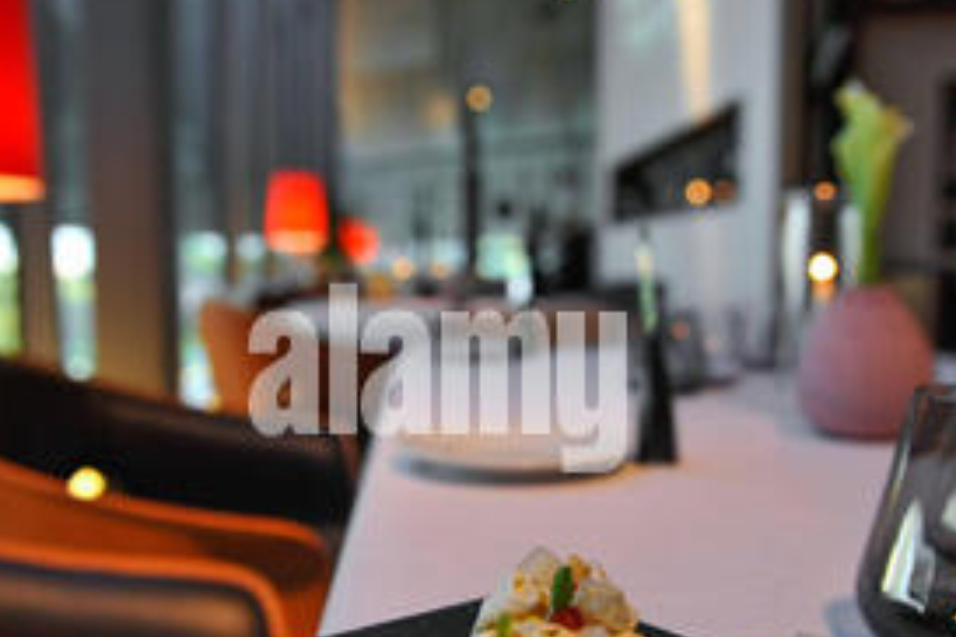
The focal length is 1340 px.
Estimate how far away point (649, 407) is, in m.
0.911
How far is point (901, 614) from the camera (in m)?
0.552
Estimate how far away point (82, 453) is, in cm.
133.9
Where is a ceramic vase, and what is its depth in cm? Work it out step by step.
Position in the image: (863, 365)
Edges: (842, 435), (887, 288)
Size in the image = √((887 − 842)² + (435 − 288)²) = 154 px
Physical size ≈ 11.5 cm
Distance from the camera = focal length × physical size / size in the image = 1340 × 11.5 / 154 = 100.1 cm
